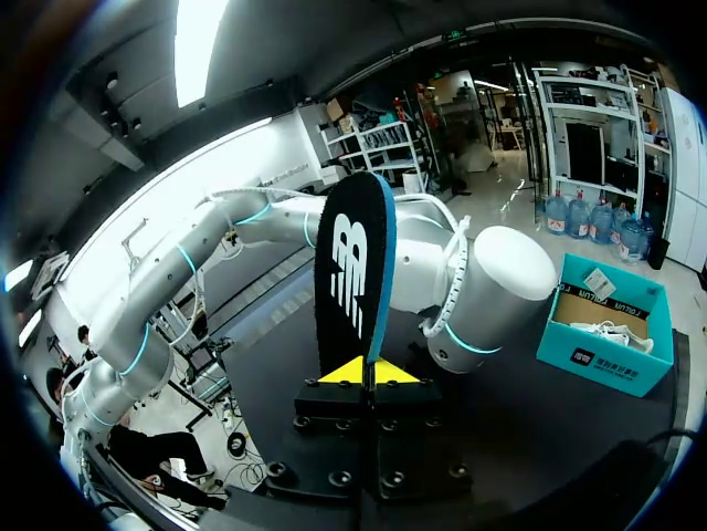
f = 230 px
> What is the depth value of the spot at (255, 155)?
3878 mm
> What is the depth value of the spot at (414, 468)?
49 mm
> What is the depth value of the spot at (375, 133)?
3423 mm
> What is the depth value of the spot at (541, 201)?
2189 mm
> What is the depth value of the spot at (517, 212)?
2531 mm
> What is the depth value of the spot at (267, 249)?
1835 mm
